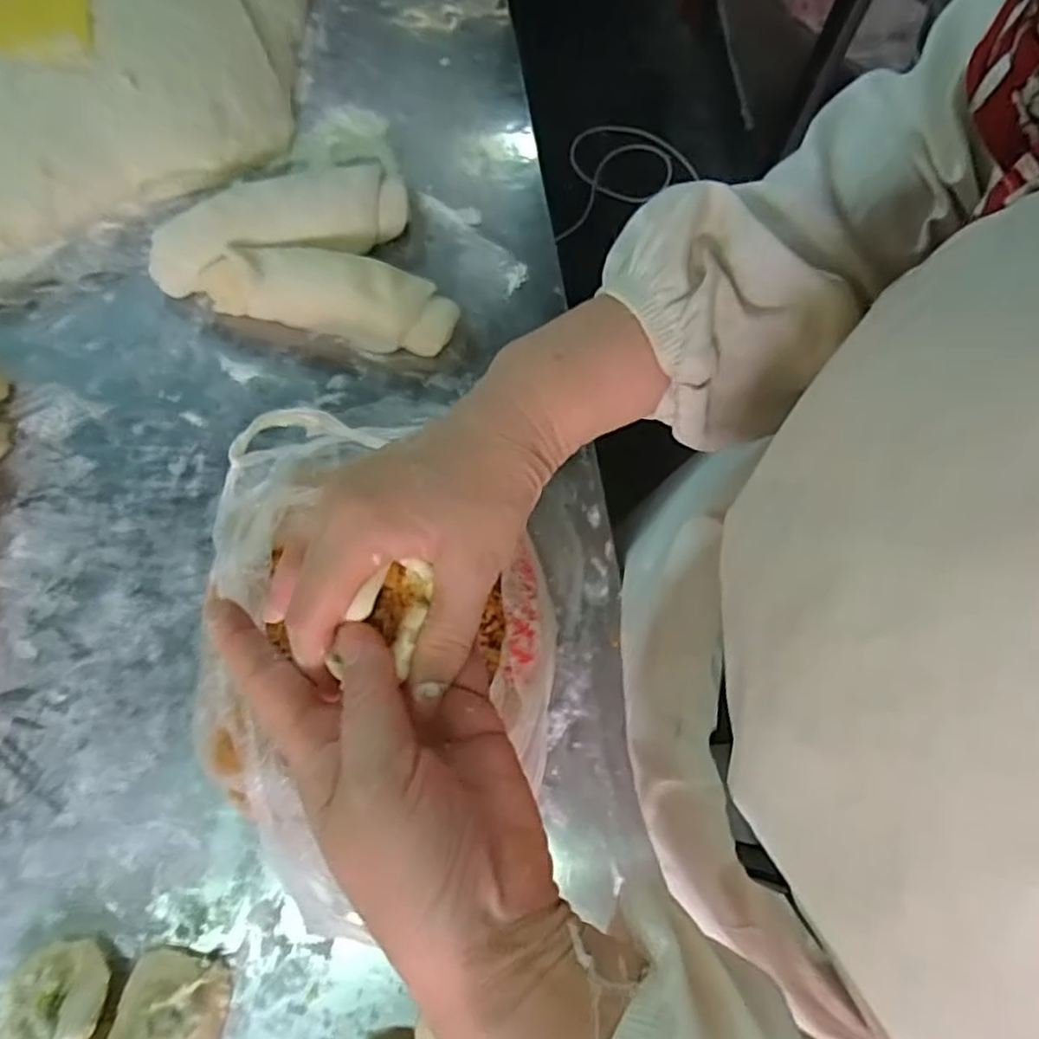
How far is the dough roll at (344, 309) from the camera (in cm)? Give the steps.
Edge pixels: (204, 269), (452, 334)
Actual size ≈ 17.6 cm
Size in the image = sqrt((452 - 204)^2 + (334 - 269)^2) = 256 px
Focal length ≈ 690 px
Depth = focal length * actual size / size in the image = 690 * 17.6 / 256 = 47.4 cm
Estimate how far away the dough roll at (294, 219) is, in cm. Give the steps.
Edge pixels: (149, 255), (406, 191)
Actual size ≈ 18.6 cm
Size in the image = sqrt((406 - 149)^2 + (255 - 191)^2) = 265 px
Depth = focal length * actual size / size in the image = 690 * 18.6 / 265 = 48.4 cm
